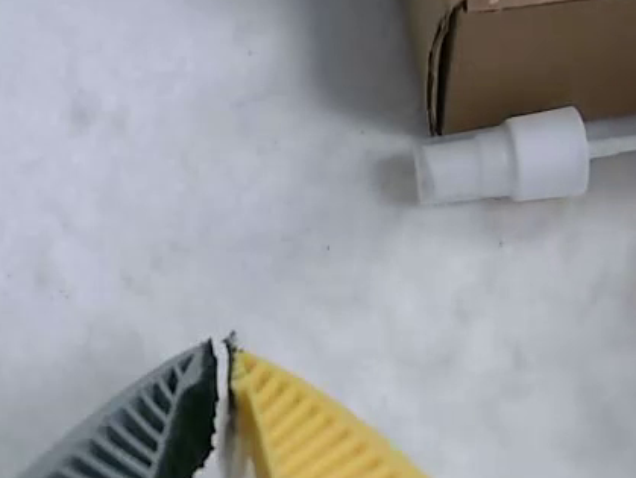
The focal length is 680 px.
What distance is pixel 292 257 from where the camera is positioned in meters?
0.181

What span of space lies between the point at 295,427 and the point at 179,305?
77 mm

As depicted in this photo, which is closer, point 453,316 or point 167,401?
point 167,401

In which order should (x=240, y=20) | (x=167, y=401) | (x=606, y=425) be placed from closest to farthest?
(x=167, y=401) < (x=606, y=425) < (x=240, y=20)

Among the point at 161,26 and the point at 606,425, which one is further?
the point at 161,26

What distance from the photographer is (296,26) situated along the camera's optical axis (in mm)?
213

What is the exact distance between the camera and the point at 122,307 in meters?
0.180

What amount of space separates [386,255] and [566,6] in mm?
70

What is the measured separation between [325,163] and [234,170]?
0.026m

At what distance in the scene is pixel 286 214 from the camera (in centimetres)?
18.6

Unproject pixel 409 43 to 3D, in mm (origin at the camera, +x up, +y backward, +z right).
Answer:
(58, -205, 27)

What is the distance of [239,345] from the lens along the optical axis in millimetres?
172

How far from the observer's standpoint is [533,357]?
165mm

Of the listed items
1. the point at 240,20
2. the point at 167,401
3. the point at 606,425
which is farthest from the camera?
the point at 240,20

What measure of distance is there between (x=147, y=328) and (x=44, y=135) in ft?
0.243

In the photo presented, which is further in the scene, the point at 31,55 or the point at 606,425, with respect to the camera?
the point at 31,55

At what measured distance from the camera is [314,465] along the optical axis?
101mm

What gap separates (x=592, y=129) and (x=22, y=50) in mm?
176

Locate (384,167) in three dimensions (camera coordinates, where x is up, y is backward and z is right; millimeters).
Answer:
(19, -189, 18)

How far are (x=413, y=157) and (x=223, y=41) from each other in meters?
0.072

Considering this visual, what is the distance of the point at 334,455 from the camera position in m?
0.102

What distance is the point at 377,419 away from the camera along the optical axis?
16.2cm

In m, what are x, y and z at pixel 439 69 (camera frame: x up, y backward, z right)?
(0.040, -0.163, 0.028)
